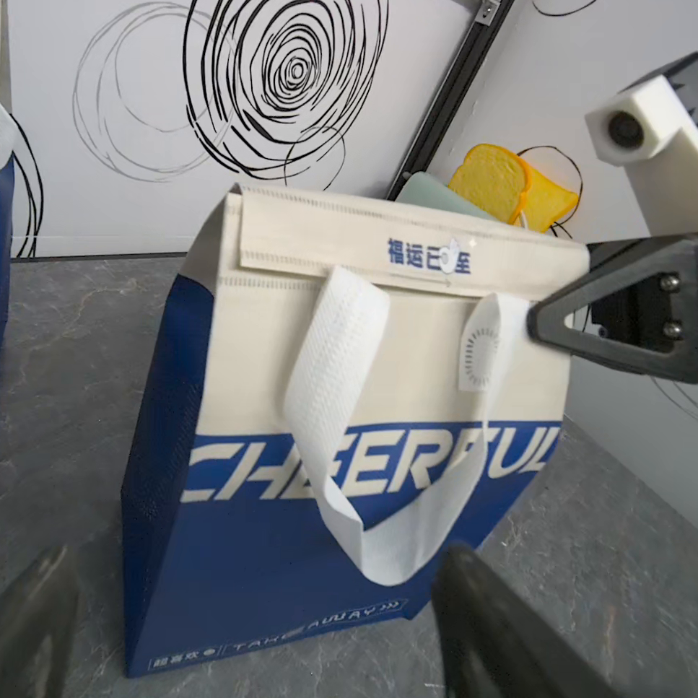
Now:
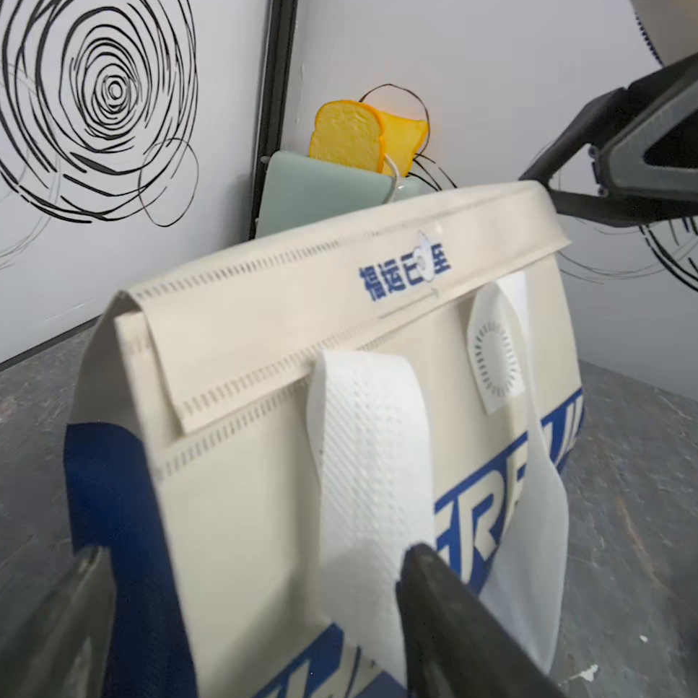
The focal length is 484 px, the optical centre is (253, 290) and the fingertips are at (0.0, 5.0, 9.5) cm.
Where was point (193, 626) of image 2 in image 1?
[209, 372]
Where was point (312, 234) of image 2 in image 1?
[367, 203]
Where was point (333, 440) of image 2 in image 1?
[321, 314]
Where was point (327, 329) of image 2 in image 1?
[348, 260]
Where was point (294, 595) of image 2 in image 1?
[270, 399]
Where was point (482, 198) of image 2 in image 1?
[523, 237]
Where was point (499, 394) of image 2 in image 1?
[474, 382]
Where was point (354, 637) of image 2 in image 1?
[299, 451]
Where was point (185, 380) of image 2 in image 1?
[251, 240]
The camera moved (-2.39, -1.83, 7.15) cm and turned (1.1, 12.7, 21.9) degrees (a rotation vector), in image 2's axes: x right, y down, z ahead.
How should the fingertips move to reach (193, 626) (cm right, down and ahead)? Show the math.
Same point in image 1: (209, 372)
Lens distortion: small
Corrected for the turn = (209, 372) rotated by (-1.1, -12.7, -21.9) degrees = (137, 417)
Shift in y = 417 − 626 = -209 px
Pixels from centre = 417 − 290 = 127 px
Depth = (focal length × move down − pixels from centre × move ahead) ÷ shift = (484 × (-1.83) − 127 × 7.15) ÷ (-209) = (-885.72 − 908.05) ÷ (-209) = -1793.77 ÷ (-209) = 8.6 cm
Right of the camera ≈ -1.1 cm
Down from the camera ≈ 5.6 cm
Offset = (right, down, depth) − fingertips = (-1.1, 5.6, 8.6) − (0.0, 5.0, 9.5) = (-1.1, 0.6, -0.9) cm
Would closing now pinch that exact spot? yes
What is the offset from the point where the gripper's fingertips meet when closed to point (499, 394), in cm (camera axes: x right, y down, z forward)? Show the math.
Same point in image 1: (474, 382)
Lens distortion: small
Corrected for the turn = (474, 382) rotated by (-1.1, -12.7, -21.9) degrees = (375, 321)
Shift in x = 375 − 499 = -124 px
Pixels from centre = 375 − 253 = 122 px
Depth = (focal length × move right − pixels from centre × move ahead) ÷ shift = (484 × (-2.39) − 122 × 7.15) ÷ (-124) = (-1156.76 − 872.3) ÷ (-124) = -2029.06 ÷ (-124) = 16.4 cm
Right of the camera ≈ 8.4 cm
Down from the camera ≈ 3.3 cm
Offset = (right, down, depth) − fingertips = (8.4, 3.3, 16.4) − (0.0, 5.0, 9.5) = (8.4, -1.7, 6.9) cm
Would closing now pinch that exact spot? no
